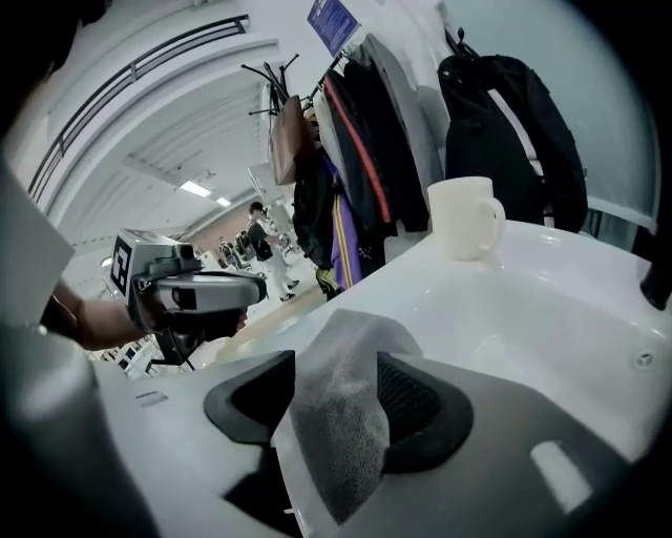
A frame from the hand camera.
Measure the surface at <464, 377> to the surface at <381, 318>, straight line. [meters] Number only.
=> 0.105
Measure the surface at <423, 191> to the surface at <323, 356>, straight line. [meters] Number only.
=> 0.480
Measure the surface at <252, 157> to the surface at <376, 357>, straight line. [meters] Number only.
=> 4.285
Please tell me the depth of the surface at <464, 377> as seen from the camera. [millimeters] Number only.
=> 54
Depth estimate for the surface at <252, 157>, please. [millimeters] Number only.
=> 2867
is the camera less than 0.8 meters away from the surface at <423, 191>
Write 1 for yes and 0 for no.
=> 1
